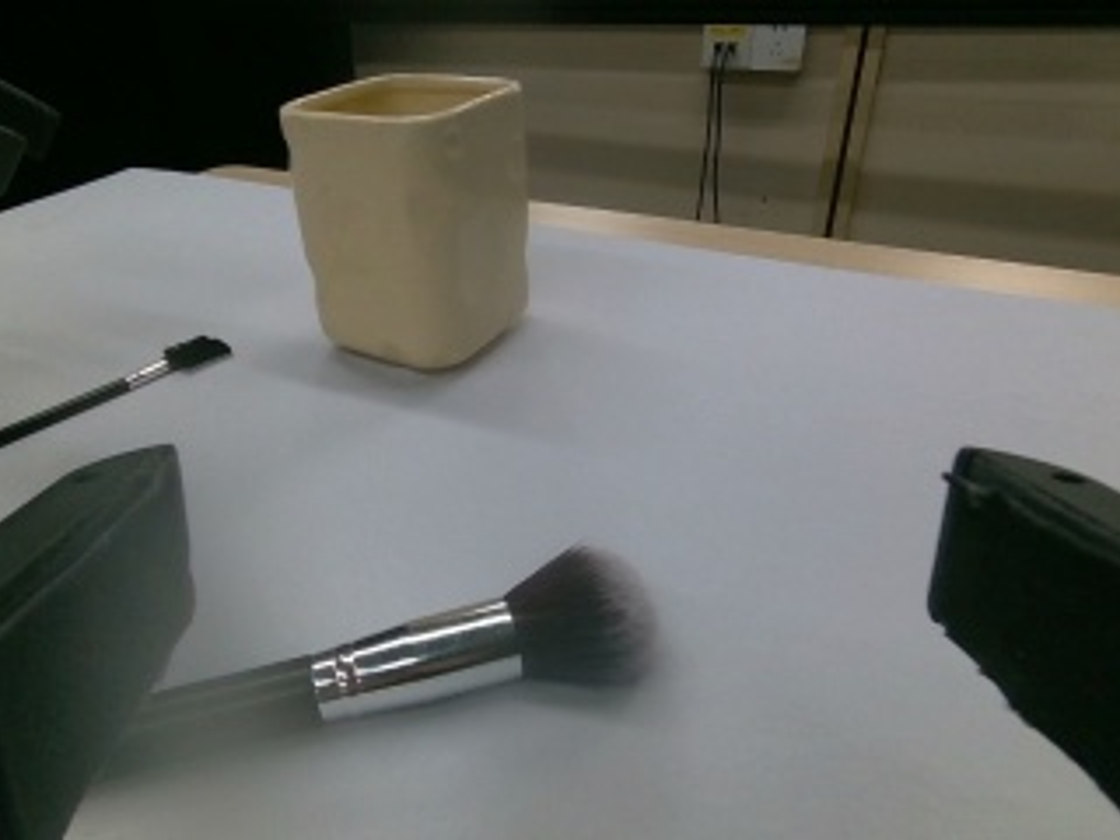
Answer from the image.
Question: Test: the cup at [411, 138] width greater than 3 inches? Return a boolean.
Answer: True

